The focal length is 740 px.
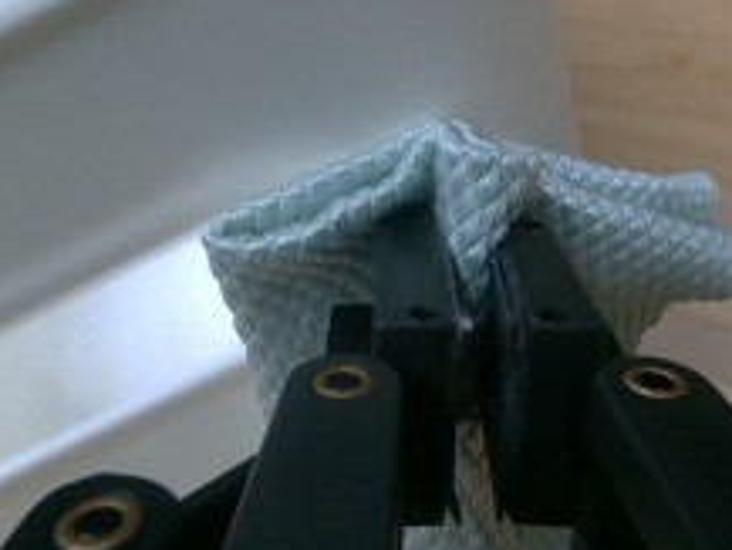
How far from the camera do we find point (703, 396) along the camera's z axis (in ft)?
0.224

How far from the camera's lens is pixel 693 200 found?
0.123 metres

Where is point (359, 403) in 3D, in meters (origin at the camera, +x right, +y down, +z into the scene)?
(-0.001, 0.012, 0.069)

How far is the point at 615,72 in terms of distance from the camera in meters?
0.257

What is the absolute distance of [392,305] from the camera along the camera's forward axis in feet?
0.262

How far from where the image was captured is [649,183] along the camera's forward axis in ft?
0.392

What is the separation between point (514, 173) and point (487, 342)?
0.023m

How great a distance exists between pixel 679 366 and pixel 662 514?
0.066 feet

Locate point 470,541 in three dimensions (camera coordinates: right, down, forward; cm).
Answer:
(1.3, 3.3, 9.3)

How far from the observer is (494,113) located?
4.27 inches

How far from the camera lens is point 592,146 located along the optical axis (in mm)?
239

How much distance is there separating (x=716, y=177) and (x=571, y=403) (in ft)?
0.540

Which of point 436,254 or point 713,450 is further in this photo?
point 436,254

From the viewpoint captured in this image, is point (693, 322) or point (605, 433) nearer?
point (605, 433)

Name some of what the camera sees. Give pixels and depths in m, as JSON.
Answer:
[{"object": "cloth", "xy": [612, 244], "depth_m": 0.108}]

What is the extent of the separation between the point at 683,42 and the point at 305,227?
8.28 inches

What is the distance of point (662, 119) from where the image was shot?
0.235 m

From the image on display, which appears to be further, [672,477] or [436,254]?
[436,254]
